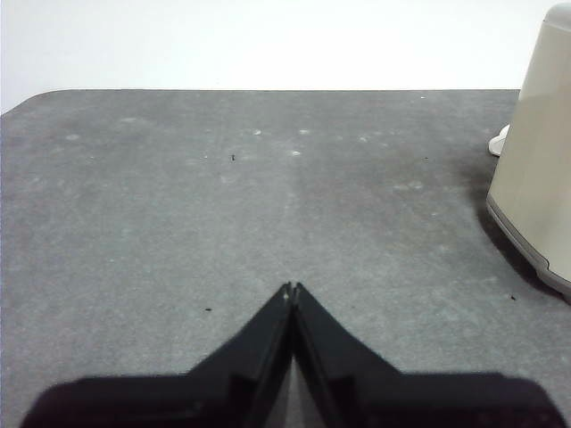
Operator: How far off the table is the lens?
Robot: 8.4 inches
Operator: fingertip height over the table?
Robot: 4.7 inches
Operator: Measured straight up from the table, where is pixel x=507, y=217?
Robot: 1.2 inches
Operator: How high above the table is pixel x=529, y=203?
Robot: 2.2 inches
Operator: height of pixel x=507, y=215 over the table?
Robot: 1.3 inches
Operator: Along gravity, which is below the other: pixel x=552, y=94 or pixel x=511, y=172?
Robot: Pixel x=511, y=172
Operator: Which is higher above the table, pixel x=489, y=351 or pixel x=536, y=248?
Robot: Pixel x=536, y=248
